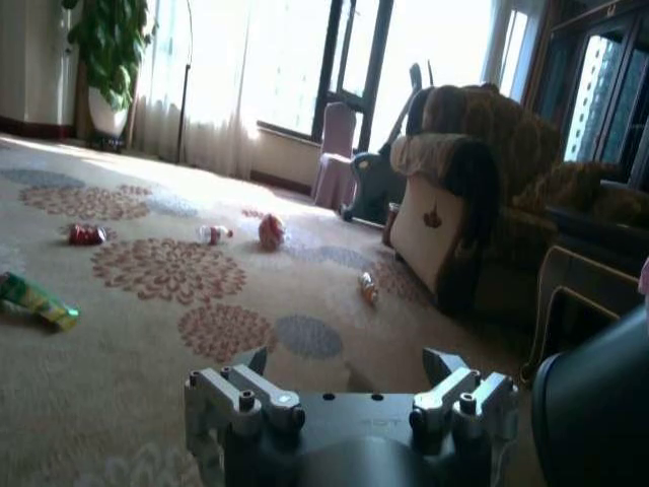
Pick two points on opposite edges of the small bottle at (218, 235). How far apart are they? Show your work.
Actual size: about 18.2 cm
Endpoints: (198, 235), (232, 235)
Size in the image = 232 - 198 = 34 px
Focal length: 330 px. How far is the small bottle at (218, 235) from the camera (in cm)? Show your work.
Distance from the camera = focal length * actual size / size in the image = 330 * 18.2 / 34 = 176.6 cm
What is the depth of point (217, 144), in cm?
374.8
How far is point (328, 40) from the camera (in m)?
3.934
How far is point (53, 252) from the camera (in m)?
1.183
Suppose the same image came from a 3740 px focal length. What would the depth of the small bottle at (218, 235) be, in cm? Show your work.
Distance from the camera = focal length * actual size / size in the image = 3740 * 18.2 / 34 = 2002.0 cm
